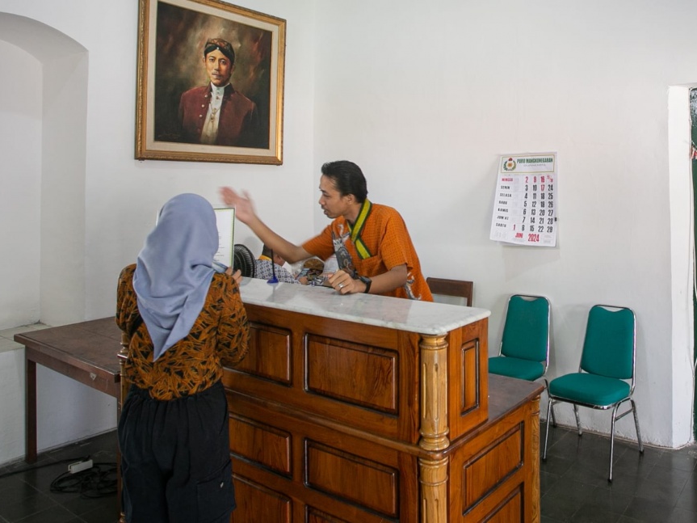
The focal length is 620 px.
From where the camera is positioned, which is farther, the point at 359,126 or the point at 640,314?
the point at 359,126

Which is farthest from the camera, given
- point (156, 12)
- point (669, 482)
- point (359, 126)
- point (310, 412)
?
point (359, 126)

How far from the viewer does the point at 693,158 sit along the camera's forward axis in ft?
12.5

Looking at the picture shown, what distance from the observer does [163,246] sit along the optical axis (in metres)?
1.89

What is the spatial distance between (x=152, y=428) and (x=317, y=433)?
1.92ft

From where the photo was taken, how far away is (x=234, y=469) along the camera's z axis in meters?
2.57

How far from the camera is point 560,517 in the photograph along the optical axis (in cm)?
307

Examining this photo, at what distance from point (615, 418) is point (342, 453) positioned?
2.23 meters

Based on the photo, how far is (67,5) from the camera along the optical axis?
3.73 m

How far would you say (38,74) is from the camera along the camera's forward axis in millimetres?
4167

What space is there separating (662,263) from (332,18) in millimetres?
3185

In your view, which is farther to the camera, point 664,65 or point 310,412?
point 664,65

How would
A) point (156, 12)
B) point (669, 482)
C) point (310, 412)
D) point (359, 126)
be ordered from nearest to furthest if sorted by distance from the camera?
1. point (310, 412)
2. point (669, 482)
3. point (156, 12)
4. point (359, 126)

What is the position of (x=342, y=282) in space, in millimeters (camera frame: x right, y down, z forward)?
(-23, 84, 2473)

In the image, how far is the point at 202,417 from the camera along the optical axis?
1994mm

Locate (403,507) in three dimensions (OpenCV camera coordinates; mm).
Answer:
(178, 797, 2019)

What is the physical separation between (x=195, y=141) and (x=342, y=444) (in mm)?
2907

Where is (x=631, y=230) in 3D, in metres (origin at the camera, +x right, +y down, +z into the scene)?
(1.76, -0.19, 3.89)

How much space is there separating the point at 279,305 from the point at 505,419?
0.94 m

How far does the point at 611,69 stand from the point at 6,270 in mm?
4136

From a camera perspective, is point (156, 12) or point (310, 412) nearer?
point (310, 412)

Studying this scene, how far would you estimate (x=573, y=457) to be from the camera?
12.4 feet

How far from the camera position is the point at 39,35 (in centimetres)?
381
